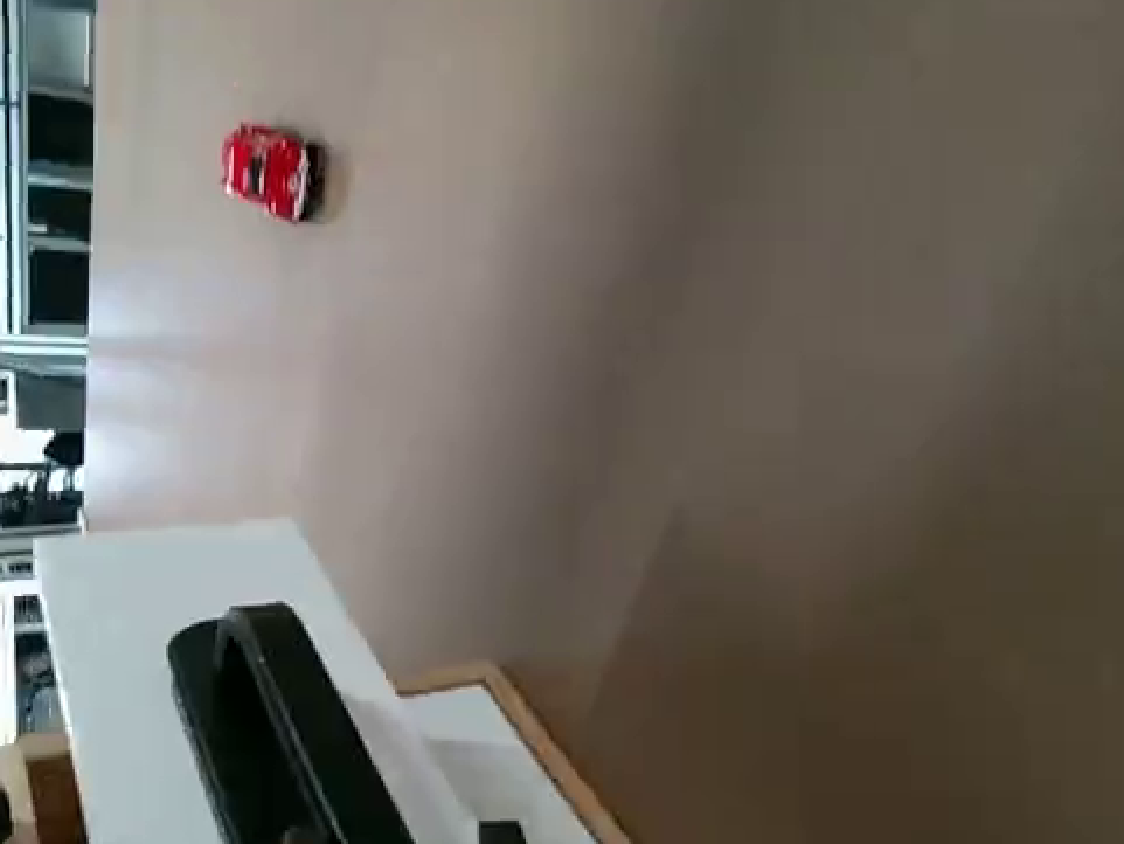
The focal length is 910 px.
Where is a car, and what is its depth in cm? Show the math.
Location: (272, 164)
Edge pixels: (262, 204), (280, 129)
Size in the image = sqrt((280 - 262)^2 + (204 - 129)^2) = 77 px
True size: about 4.5 cm
Depth = focal length * true size / size in the image = 910 * 4.5 / 77 = 53.2 cm
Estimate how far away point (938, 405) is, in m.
0.227
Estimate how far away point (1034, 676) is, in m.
0.212
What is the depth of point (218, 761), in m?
0.190
